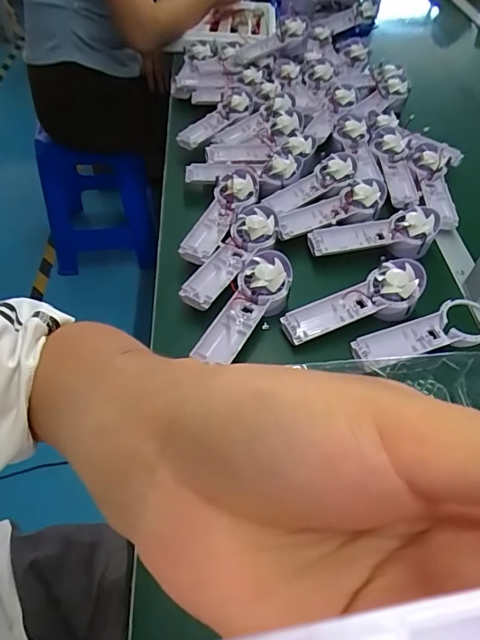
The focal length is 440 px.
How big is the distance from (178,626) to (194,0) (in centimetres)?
116.7

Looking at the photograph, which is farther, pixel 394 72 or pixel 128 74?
pixel 128 74

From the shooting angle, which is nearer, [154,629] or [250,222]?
[154,629]

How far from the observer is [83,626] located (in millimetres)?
406

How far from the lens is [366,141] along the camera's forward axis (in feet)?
2.441

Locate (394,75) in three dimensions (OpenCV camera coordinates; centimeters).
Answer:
(30.5, -48.2, 87.3)

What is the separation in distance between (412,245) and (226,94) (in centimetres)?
44.6

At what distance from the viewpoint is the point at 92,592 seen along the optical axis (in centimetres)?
41.8

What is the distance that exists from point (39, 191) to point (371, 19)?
147.6 cm

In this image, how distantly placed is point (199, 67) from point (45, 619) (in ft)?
2.979

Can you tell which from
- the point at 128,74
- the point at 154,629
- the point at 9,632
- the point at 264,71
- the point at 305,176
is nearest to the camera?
the point at 154,629

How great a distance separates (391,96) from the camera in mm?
844

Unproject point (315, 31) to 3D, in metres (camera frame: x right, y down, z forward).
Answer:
(0.172, -0.652, 1.000)

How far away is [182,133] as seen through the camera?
73.8cm

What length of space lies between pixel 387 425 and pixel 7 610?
480mm

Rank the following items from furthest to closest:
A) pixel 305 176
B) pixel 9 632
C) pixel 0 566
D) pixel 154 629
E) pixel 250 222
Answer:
pixel 305 176 > pixel 250 222 > pixel 0 566 > pixel 9 632 > pixel 154 629

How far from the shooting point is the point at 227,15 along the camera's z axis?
1.038m

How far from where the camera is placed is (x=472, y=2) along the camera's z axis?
1.582 metres

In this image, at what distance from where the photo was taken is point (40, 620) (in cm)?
40.1

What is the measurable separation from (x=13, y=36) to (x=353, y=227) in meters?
2.261

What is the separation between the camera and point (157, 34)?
111.5 cm

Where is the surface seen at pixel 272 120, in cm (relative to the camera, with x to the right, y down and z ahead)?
(5.7, -34.4, 76.5)

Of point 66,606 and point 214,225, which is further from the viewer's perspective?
point 214,225
